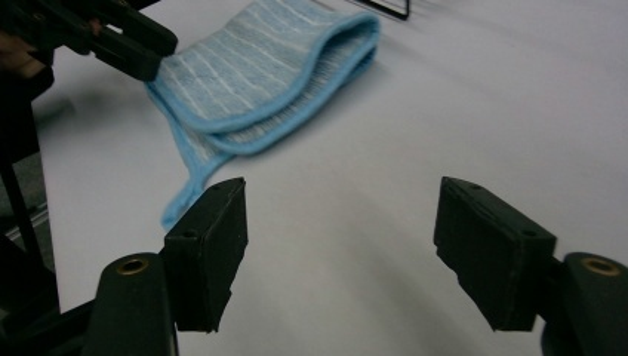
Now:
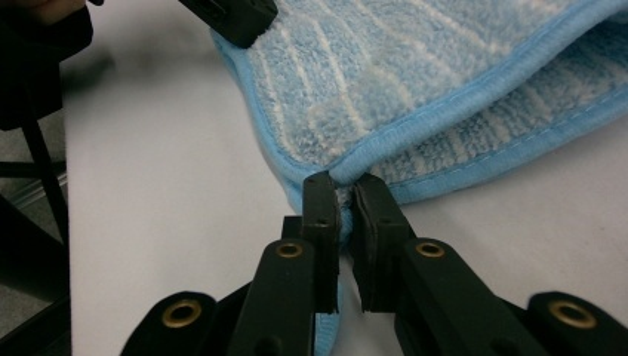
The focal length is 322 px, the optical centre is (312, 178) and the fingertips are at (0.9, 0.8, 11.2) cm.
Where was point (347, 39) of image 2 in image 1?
[227, 69]
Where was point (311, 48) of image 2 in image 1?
[208, 77]
